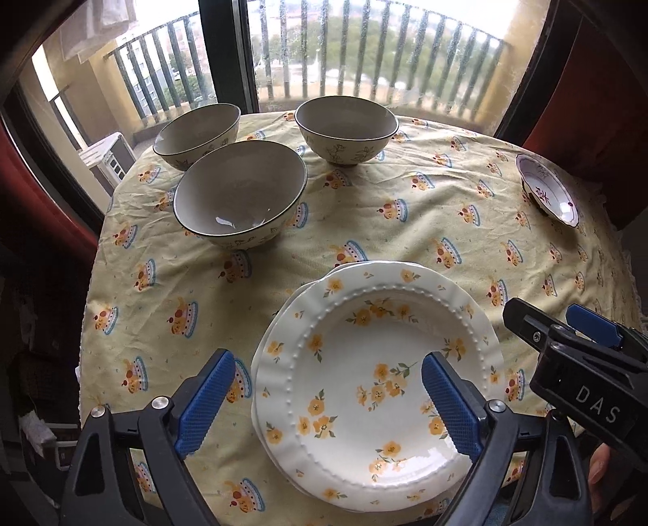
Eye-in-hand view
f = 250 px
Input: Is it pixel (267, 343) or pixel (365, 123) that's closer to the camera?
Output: Pixel (267, 343).
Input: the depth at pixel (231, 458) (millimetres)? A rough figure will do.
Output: Roughly 168 mm.
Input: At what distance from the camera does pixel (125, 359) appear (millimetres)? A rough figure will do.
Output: Roughly 192 mm.
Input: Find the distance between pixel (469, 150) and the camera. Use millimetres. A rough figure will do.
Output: Roughly 355 mm.
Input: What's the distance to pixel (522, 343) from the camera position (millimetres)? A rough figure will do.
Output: Roughly 220 mm.
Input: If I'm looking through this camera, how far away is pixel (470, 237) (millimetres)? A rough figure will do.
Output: Roughly 273 mm.
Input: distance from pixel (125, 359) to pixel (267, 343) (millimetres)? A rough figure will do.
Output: Roughly 176 mm.
